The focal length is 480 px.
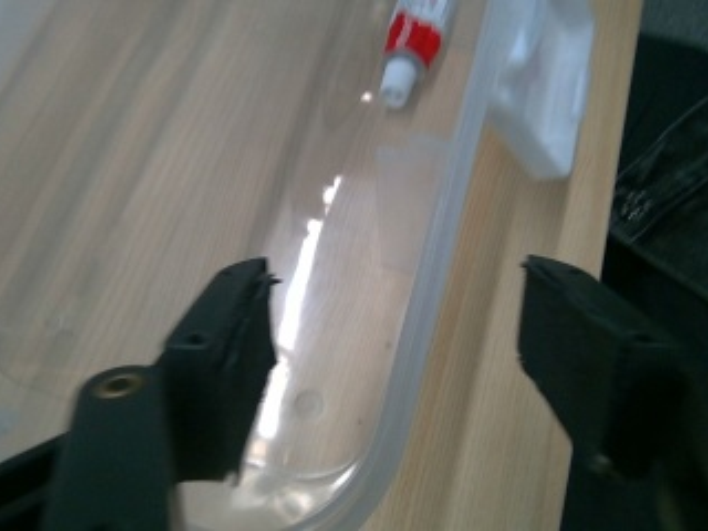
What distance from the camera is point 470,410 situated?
0.19m

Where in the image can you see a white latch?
[543,89]

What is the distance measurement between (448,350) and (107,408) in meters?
0.15

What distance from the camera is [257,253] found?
21.6 cm

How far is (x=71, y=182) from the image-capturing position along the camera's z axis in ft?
0.77

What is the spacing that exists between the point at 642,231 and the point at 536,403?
0.516ft

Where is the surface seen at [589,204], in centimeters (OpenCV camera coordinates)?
(10.4, -2.7, 21.3)

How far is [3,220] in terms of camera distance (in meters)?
0.23

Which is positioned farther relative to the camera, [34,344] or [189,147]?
[189,147]

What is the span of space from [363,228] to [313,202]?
2.7cm

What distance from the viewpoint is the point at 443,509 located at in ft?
0.59

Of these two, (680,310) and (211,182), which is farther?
(680,310)

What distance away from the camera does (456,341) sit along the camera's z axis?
19.9 centimetres

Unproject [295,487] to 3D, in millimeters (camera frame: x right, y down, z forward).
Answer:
(-23, 87, 186)

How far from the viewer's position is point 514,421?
0.617 feet

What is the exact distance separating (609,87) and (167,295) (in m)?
0.23

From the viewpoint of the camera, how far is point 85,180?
0.23 m

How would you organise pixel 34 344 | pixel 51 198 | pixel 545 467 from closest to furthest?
pixel 545 467
pixel 34 344
pixel 51 198
